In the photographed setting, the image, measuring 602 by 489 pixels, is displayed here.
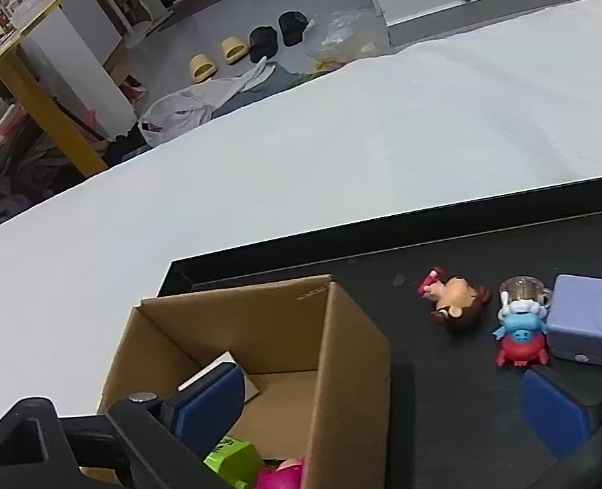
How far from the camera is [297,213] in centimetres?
43.7

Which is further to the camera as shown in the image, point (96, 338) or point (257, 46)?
point (257, 46)

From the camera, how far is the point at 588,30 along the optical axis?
15.89 inches

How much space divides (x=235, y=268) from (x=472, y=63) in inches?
11.88

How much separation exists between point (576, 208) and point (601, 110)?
0.111 metres

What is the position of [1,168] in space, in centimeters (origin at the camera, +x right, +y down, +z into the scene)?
(-87.4, -21.7, 125.8)

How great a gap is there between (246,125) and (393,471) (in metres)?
0.431

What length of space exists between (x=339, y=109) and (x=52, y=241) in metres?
0.436

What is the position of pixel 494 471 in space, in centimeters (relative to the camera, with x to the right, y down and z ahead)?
(9.9, 12.1, 23.2)

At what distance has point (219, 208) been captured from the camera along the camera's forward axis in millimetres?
499

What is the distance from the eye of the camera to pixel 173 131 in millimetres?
1458

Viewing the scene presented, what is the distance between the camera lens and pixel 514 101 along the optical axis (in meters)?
0.397

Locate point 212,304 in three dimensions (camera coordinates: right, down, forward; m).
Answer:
(-0.053, 0.035, 0.295)

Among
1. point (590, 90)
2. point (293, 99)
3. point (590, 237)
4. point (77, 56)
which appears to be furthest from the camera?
point (77, 56)

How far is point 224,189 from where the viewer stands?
515mm

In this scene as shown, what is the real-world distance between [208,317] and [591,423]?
0.825 feet

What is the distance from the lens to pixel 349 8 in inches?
64.84

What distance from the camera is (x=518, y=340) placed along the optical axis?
0.855 feet

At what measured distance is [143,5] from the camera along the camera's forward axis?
272.0cm

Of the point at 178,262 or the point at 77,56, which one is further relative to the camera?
the point at 77,56

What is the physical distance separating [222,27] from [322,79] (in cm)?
176.8

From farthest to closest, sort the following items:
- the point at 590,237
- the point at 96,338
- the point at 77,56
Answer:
the point at 77,56, the point at 96,338, the point at 590,237

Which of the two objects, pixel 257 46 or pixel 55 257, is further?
pixel 257 46
